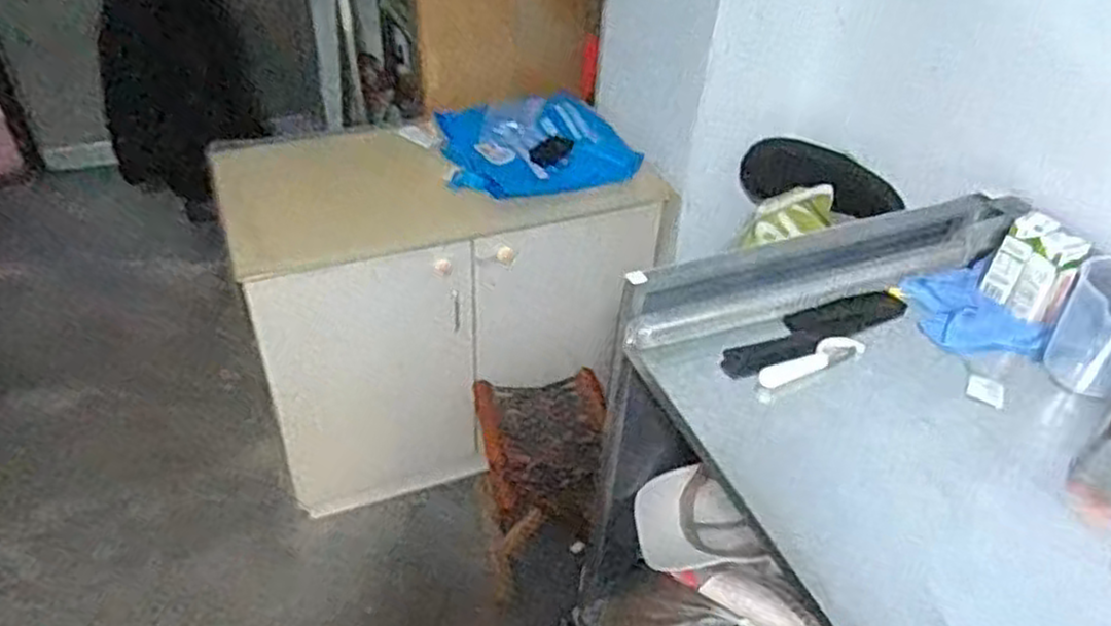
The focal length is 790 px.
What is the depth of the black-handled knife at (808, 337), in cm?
100.8
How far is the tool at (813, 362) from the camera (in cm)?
95.9
